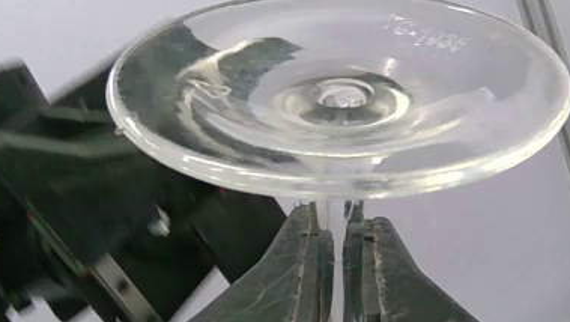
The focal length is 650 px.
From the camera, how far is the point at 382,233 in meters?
0.128

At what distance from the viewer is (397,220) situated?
2.575 ft

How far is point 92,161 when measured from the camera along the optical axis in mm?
213

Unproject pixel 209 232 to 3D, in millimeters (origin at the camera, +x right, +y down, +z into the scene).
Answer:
(-33, 32, 298)

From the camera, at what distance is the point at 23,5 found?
64.0 cm

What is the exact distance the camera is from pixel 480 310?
0.830 metres

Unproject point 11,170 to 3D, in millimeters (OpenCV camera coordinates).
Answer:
(-93, 3, 233)

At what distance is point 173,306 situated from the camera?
0.937 ft

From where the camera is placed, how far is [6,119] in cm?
32.1

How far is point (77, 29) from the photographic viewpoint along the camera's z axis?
25.84 inches

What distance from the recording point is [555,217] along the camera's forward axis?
0.856m

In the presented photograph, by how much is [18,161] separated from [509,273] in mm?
738

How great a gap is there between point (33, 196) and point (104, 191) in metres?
0.024

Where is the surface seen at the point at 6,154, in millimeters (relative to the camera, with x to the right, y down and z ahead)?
(-93, -2, 230)
